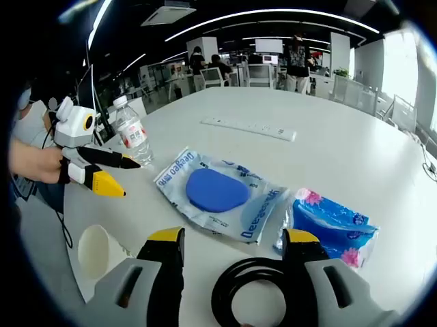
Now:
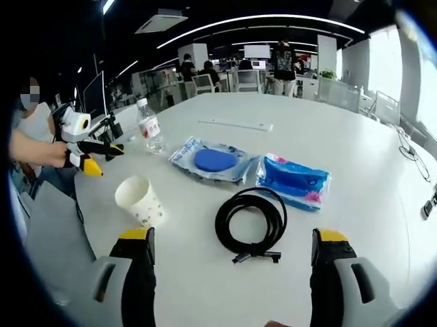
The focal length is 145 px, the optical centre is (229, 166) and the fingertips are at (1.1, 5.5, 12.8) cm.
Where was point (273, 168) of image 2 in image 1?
[306, 219]
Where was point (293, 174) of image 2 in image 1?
[334, 229]
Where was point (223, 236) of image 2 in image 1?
[222, 319]
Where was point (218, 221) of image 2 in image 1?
[216, 296]
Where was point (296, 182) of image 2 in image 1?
[333, 238]
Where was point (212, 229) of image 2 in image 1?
[206, 305]
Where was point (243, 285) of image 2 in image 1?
out of view
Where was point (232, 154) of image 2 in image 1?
[242, 182]
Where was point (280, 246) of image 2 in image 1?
out of view
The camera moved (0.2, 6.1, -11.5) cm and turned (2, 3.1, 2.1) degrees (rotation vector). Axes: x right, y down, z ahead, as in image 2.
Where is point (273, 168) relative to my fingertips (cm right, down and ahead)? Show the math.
Match in image 1: (306, 219)
Lens distortion: too large to triangulate
Depth by eye ≈ 26.0 cm
Right of the camera ≈ 8.2 cm
Down from the camera ≈ 0.3 cm
Offset = (right, down, depth) - fingertips = (8.2, 0.3, 26.0) - (1.1, 5.5, 12.8) = (7.1, -5.2, 13.2) cm
If I closed now, would that point be between the fingertips? no
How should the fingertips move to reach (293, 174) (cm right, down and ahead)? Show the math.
Match in image 1: (334, 229)
Lens distortion: too large to triangulate
Depth by eye ≈ 24.2 cm
Right of the camera ≈ 11.6 cm
Down from the camera ≈ 1.3 cm
Offset = (right, down, depth) - fingertips = (11.6, 1.3, 24.2) - (1.1, 5.5, 12.8) = (10.5, -4.2, 11.4) cm
If I closed now, would that point be between the fingertips? no
